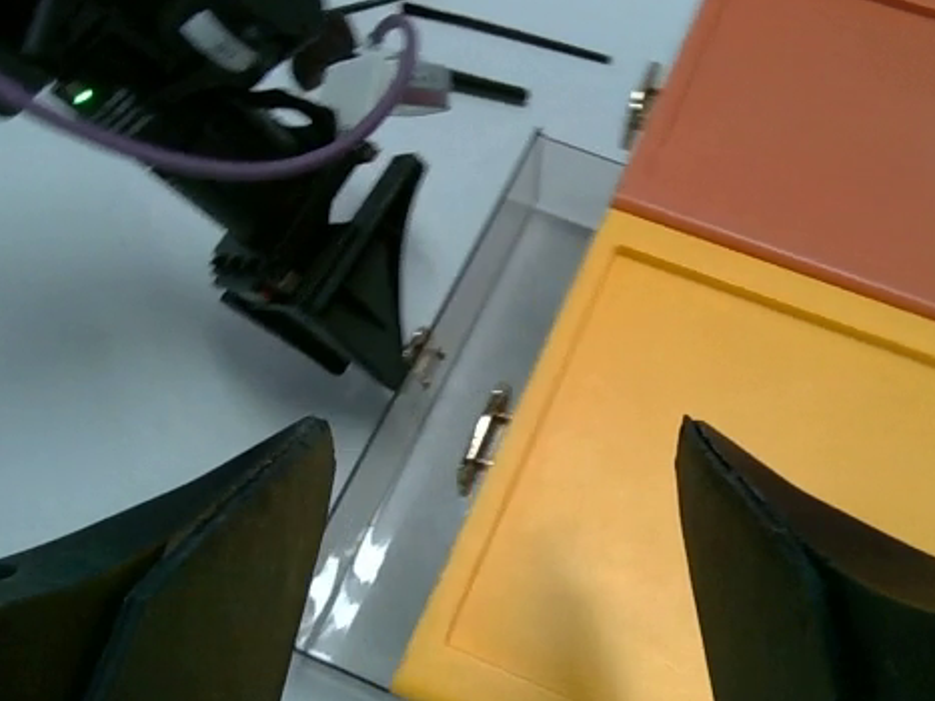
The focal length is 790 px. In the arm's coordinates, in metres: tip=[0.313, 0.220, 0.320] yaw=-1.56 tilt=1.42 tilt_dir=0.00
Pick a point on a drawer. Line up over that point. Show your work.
Drawer: at (401, 511)
Where the gripper would land: (494, 547)
Offset right in the picture ≈ -0.051 m
Offset up in the picture ≈ 0.087 m
Picture right, in the arm's axes = (cos(yaw), sin(yaw)) = (cos(-1.56), sin(-1.56)) = (0.011, -1.000)
Picture up, in the arm's axes = (-sin(yaw), cos(yaw)) = (1.000, 0.011)
Move = offset right · picture right + offset up · picture up = -0.051 · (0.011, -1.000) + 0.087 · (1.000, 0.011) = (0.086, 0.052) m
Target = tip + move = (0.313, 0.220) + (0.086, 0.052) = (0.399, 0.272) m
Distance to move = √(0.086² + 0.052²) = 0.100 m
Lined up before the move (within 0.02 m)? 0.100 ≥ 0.02, so no
